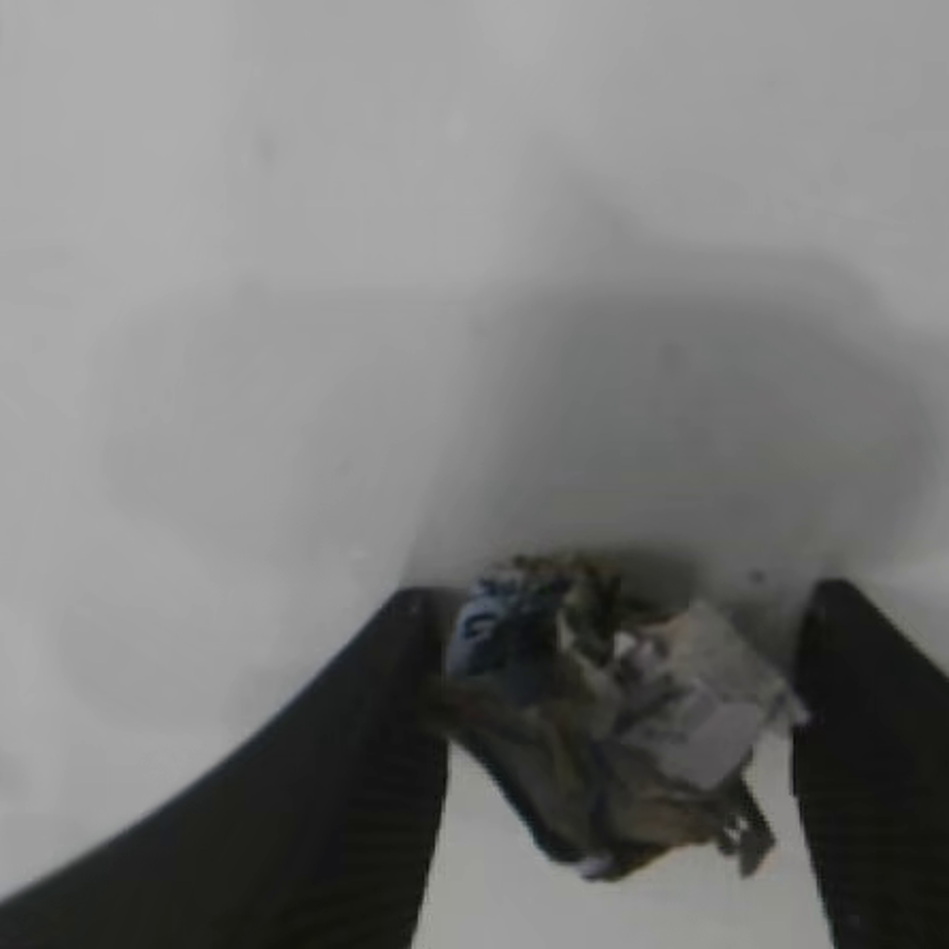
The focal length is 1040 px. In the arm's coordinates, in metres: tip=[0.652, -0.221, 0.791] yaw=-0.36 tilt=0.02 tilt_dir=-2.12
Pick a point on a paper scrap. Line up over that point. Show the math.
Paper scrap: pixel (610, 726)
Going straight down, the gripper lands at: (614, 617)
Offset right in the picture ≈ -0.001 m
Offset up in the picture ≈ 0.005 m, ignoring height (the point only appears below the landing spot because of the viewpoint)
Picture right, in the arm's axes = (cos(yaw), sin(yaw)) = (cos(-0.36), sin(-0.36)) = (0.936, -0.352)
Picture up, in the arm's axes = (-sin(yaw), cos(yaw)) = (0.352, 0.936)
Move = offset right × picture right + offset up × picture up = -0.001 × (0.936, -0.352) + 0.005 × (0.352, 0.936) = (0.001, 0.005) m
Target = tip + move = (0.652, -0.221) + (0.001, 0.005) = (0.653, -0.216) m
Length of the move = √(0.001² + 0.005²) = 0.005 m
Lined up already (within 0.02 m)? 0.005 < 0.02, so yes
